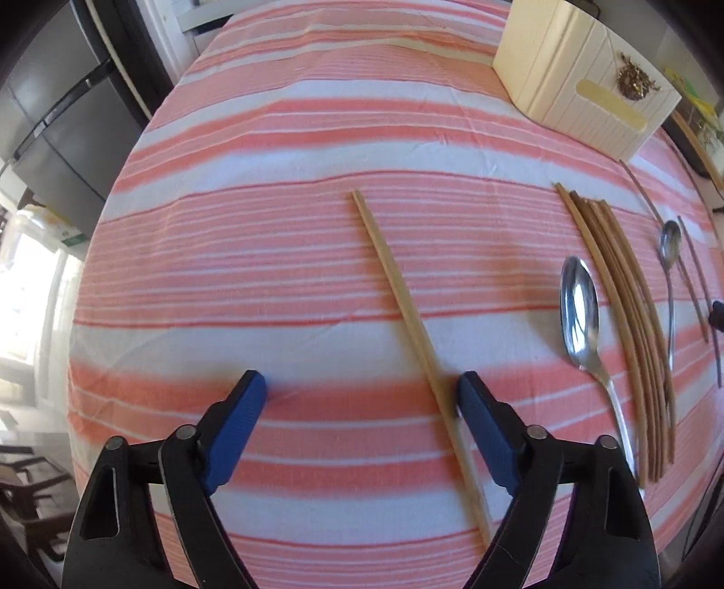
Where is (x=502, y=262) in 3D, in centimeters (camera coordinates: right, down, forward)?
(7.3, -1.9, 12.9)

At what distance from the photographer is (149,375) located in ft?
0.366

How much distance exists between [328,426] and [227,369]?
52 millimetres

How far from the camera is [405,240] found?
0.431ft

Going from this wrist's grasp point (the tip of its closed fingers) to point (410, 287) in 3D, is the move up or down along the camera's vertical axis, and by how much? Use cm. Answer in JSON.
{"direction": "up", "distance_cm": 4.1}

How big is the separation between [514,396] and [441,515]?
0.065 m

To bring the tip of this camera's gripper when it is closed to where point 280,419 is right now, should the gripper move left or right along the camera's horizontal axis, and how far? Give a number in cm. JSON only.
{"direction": "left", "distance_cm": 3.4}

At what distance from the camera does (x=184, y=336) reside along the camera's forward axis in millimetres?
118

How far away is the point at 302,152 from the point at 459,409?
0.160m

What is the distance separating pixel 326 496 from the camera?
0.098 meters

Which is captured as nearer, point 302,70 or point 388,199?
point 388,199

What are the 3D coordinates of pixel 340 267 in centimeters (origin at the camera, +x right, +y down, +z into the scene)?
(-0.9, -1.5, 12.7)

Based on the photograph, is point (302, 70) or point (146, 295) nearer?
point (146, 295)

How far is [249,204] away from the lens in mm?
138

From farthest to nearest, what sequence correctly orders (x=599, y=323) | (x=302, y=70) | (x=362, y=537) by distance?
1. (x=302, y=70)
2. (x=599, y=323)
3. (x=362, y=537)

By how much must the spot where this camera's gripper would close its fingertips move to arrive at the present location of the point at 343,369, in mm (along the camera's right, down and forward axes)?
(-7, -6, -16)

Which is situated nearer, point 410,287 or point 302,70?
point 410,287

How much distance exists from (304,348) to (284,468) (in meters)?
0.055

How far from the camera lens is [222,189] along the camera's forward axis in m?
0.142

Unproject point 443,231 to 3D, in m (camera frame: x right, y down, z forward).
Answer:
(0.042, -0.034, 0.133)

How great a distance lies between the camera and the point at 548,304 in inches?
4.82

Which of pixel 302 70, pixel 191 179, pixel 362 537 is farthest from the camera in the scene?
pixel 302 70

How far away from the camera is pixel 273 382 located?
11.3 cm

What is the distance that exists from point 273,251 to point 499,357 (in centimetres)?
11.8

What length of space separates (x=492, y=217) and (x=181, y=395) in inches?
7.28

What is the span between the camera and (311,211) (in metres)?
0.136

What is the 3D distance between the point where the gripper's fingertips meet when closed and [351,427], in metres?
0.029
